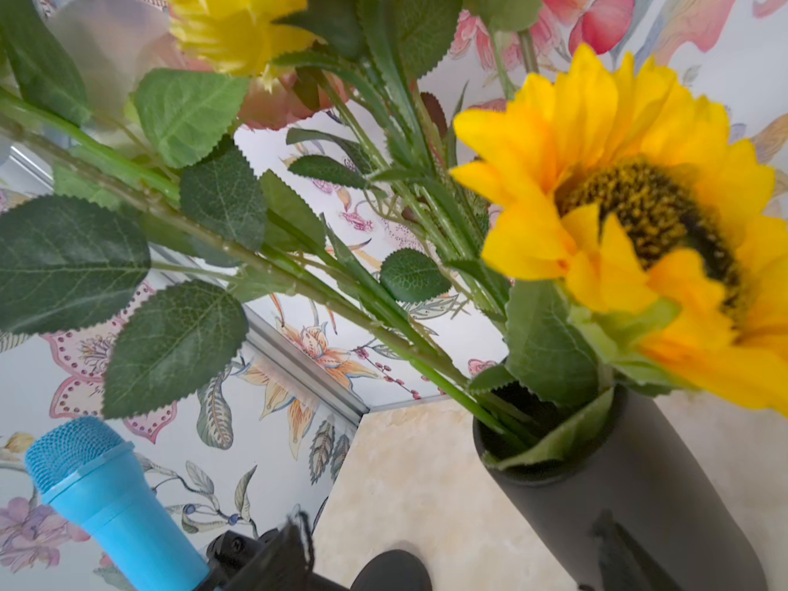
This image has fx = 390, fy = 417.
Query: Moving leftward in the image from the yellow sunflower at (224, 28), is the gripper heading toward or away from the black vase?
Result: away from
Query: If this image were shown on a transparent display and viewed from its back, is the yellow sunflower to the left or right of the black vase?
Result: right
Query: If objects were handed over in order from the top of the image to the bottom, which of the yellow sunflower or the black vase would be handed over first?
Result: the yellow sunflower
